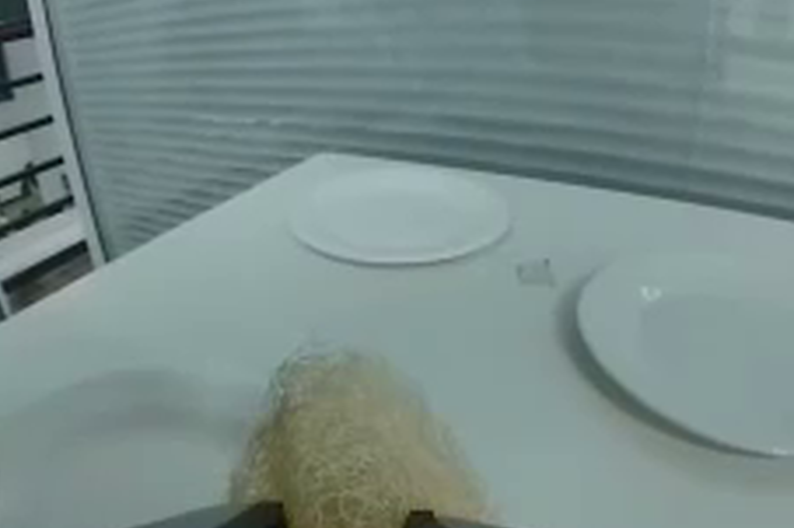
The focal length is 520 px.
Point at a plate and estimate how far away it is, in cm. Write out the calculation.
Pixel: (365, 218)
Opposite edges: (295, 216), (508, 216)
Span in pixels = 508 - 295 = 213 px
Actual span ~ 15.0 cm
Depth = focal length * actual span / span in pixels = 520 * 15.0 / 213 = 36.6 cm
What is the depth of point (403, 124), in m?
0.53
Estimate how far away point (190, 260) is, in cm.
33.3
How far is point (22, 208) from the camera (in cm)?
201.0
